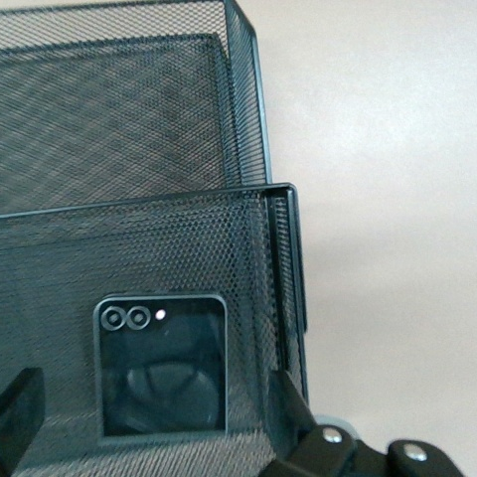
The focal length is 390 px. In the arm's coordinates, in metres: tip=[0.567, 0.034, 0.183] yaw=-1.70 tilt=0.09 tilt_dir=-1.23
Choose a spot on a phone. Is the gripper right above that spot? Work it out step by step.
Phone: at (159, 345)
Going straight down, the gripper lands at: (158, 343)
Offset right in the image ≈ 0.001 m
Offset up in the image ≈ -0.002 m
Image right, in the arm's axes = (cos(yaw), sin(yaw)) = (cos(-1.70), sin(-1.70)) = (-0.129, -0.992)
Image up, in the arm's axes = (-sin(yaw), cos(yaw)) = (0.992, -0.129)
Move = offset right · image right + offset up · image up = 0.001 · (-0.129, -0.992) + (-0.002) · (0.992, -0.129) = (-0.002, -0.001) m
Goal = tip + move = (0.567, 0.034) + (-0.002, -0.001) = (0.565, 0.033) m
Distance to move = √((-0.002)² + (-0.001)²) = 0.002 m
Lined up (within 0.02 m)? 0.002 < 0.02, so yes
